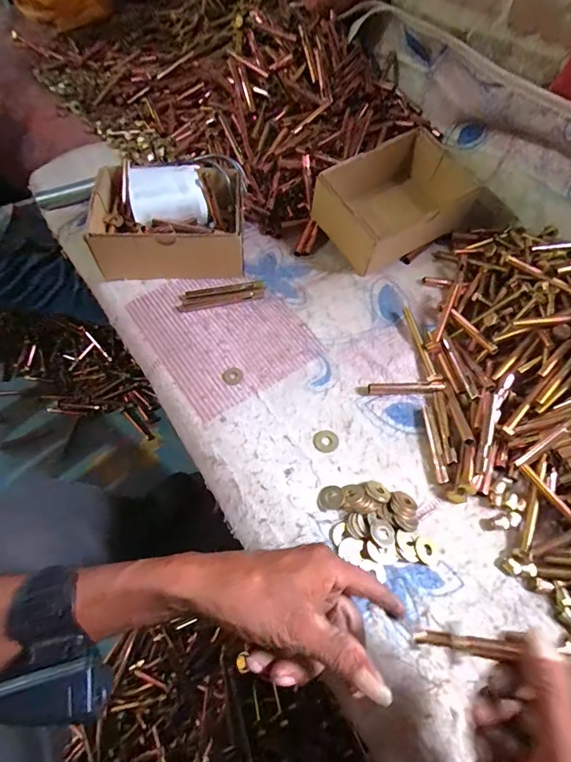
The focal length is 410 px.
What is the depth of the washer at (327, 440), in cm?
43.2
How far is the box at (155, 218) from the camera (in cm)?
54.9
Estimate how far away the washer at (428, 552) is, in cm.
37.2
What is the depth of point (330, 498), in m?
0.392
